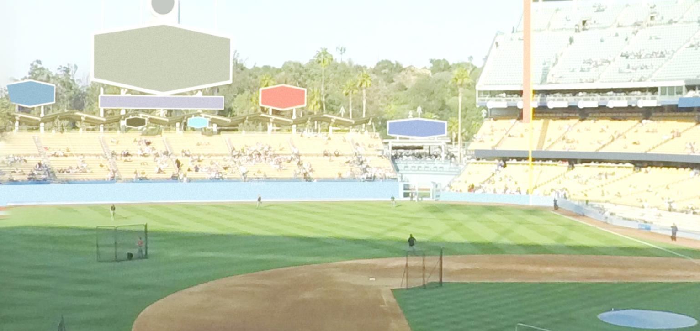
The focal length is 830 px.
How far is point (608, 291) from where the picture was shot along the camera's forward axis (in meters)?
30.1

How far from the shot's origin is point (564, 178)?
220 ft

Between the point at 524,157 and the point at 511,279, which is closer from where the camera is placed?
the point at 511,279

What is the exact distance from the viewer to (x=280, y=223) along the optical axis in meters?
51.2

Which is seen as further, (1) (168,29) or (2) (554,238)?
(1) (168,29)

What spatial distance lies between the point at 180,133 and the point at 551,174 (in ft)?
107

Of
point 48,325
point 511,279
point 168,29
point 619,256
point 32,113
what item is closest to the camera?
point 48,325

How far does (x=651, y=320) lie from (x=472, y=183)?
45.8 m

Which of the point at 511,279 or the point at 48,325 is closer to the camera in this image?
the point at 48,325

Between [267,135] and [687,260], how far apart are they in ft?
152

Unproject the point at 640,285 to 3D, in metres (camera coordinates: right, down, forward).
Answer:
(11.11, 4.57, 31.56)

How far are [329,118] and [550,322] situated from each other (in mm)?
54536

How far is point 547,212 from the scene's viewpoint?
192 feet

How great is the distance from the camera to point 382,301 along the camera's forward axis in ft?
94.3

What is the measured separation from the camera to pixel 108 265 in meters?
34.4

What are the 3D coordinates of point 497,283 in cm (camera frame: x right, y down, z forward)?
(566, 452, 3187)

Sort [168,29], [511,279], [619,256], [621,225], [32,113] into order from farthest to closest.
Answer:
[32,113] > [168,29] > [621,225] > [619,256] > [511,279]

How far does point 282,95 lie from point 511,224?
32149 millimetres

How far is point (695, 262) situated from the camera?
37259 mm

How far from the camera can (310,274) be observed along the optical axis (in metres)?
33.7

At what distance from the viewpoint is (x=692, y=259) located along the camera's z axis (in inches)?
1499

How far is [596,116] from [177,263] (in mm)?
46790

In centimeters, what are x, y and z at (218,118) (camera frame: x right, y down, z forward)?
(-1192, -431, 7518)
